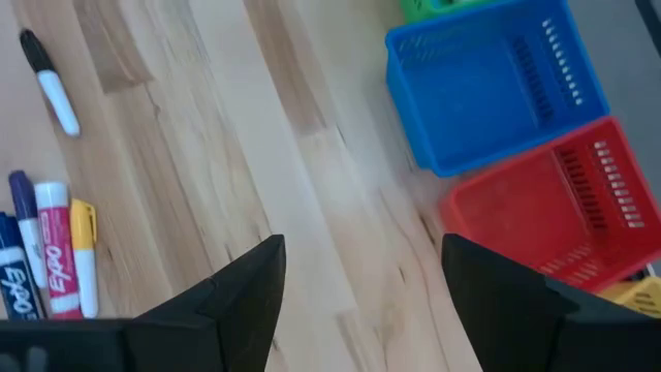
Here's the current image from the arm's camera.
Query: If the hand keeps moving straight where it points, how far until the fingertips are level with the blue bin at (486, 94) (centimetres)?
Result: Projected onto the approach axis, the distance from the fingertips to the blue bin at (486, 94) comes to 22 centimetres.
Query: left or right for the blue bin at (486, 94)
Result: Compared with the jaws, the blue bin at (486, 94) is off to the right.
